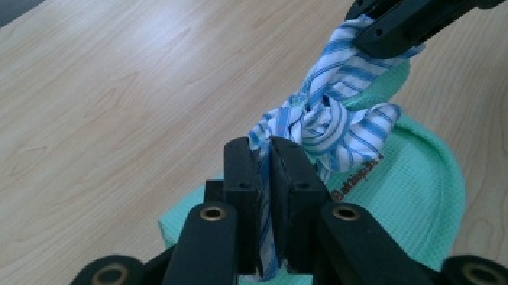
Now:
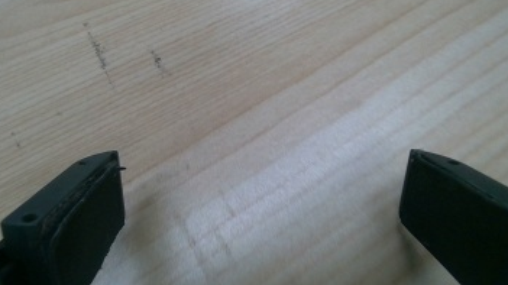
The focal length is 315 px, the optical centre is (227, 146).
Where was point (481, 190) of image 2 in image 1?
on the gripper
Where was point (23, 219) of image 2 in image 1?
on the gripper
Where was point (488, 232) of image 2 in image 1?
on the gripper
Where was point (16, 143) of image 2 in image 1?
out of view
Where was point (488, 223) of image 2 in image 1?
on the gripper
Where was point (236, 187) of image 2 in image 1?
out of view
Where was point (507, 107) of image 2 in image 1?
out of view
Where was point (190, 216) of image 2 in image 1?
out of view
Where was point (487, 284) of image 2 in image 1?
on the gripper
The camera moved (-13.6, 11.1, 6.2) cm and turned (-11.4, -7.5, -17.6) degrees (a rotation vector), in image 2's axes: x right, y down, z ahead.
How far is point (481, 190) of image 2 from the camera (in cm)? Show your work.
In image 1: it moves with the camera, so can't triangulate
Depth ≈ 6.5 cm
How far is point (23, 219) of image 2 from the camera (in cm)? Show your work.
In image 1: it moves with the camera, so can't triangulate
Depth ≈ 5.8 cm
